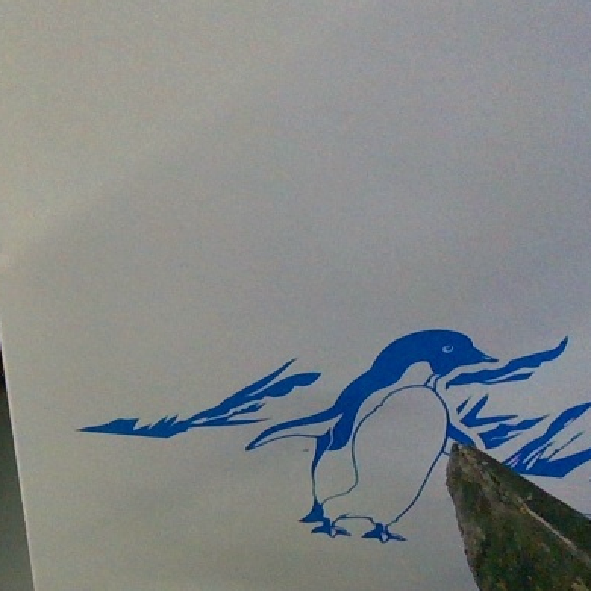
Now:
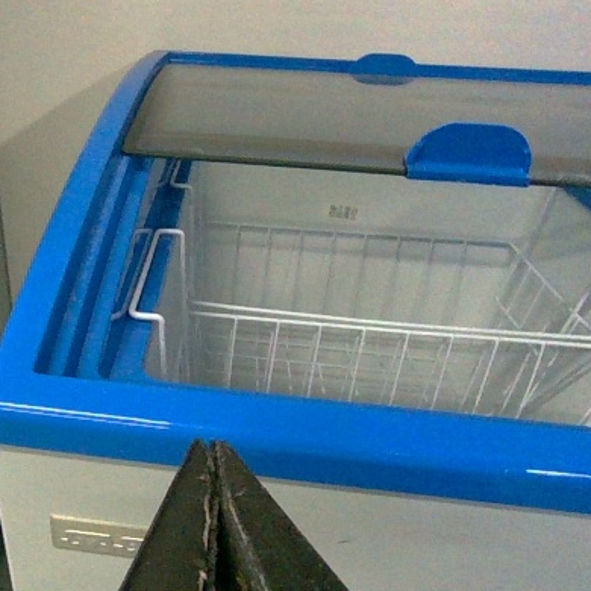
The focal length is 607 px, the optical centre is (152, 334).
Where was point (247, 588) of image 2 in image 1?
on the gripper
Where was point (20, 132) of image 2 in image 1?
hidden
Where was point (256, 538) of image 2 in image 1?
on the gripper
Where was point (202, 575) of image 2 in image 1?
on the gripper
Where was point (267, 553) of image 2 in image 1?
on the gripper
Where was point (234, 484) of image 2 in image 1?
on the gripper
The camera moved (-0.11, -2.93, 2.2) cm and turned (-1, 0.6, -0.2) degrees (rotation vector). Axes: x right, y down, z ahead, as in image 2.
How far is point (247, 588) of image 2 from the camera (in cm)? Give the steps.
Same point in image 1: it moves with the camera, so can't triangulate
Depth ≈ 7.4 cm
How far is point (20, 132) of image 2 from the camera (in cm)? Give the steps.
Same point in image 1: hidden, so can't triangulate
Depth ≈ 82.4 cm
